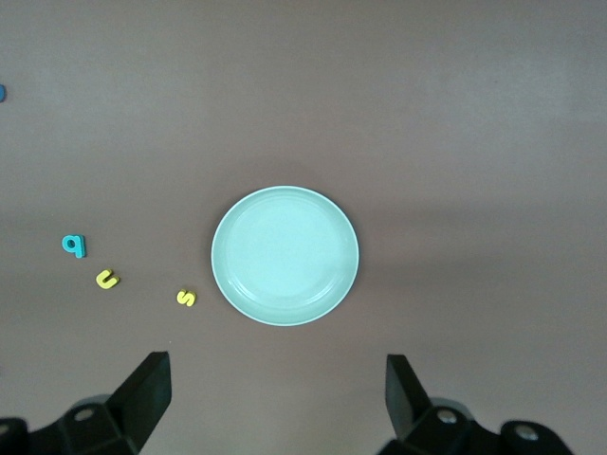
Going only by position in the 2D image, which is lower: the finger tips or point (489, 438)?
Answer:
In the 2D image, point (489, 438) appears lower than the finger tips.
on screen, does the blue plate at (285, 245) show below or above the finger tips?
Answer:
The blue plate at (285, 245) appears above the finger tips in the frame.
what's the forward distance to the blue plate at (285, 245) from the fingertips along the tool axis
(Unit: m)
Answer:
About 0.350 metres along the axis.
